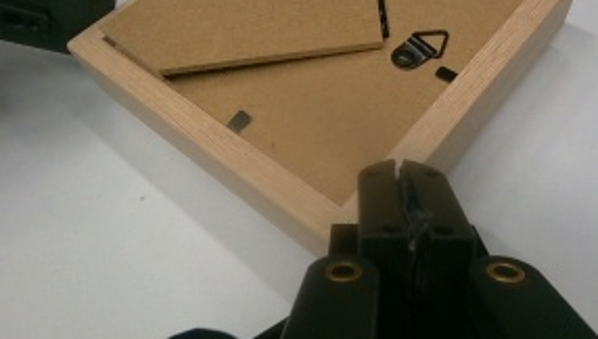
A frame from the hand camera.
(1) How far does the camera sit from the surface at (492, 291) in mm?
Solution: 61
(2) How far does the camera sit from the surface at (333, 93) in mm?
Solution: 133
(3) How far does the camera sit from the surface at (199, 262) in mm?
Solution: 141
